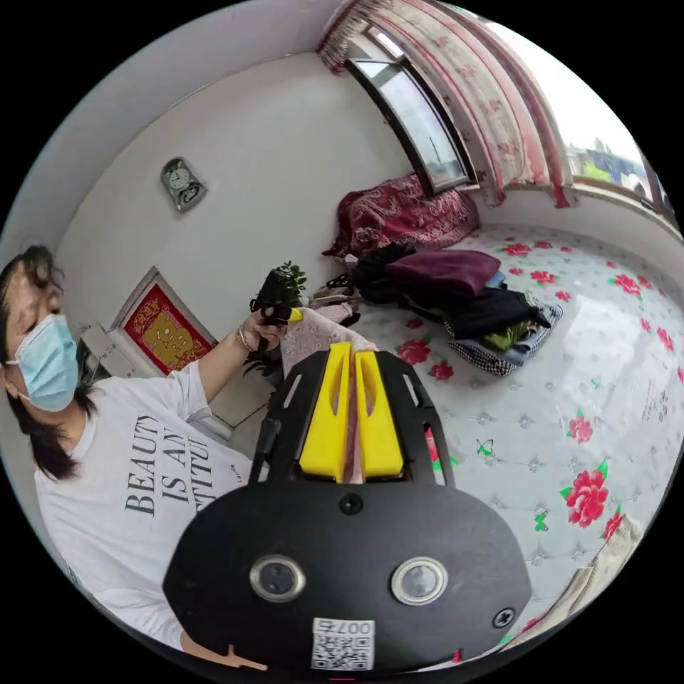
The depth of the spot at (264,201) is 106 cm.
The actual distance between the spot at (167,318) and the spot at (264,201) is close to 109 cm.
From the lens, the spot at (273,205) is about 109 cm away.
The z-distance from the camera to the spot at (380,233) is 105 cm.
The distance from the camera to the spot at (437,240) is 94 cm.
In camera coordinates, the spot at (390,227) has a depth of 102 cm.
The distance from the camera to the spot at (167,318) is 113 cm.
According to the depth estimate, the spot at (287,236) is 122 cm from the camera.
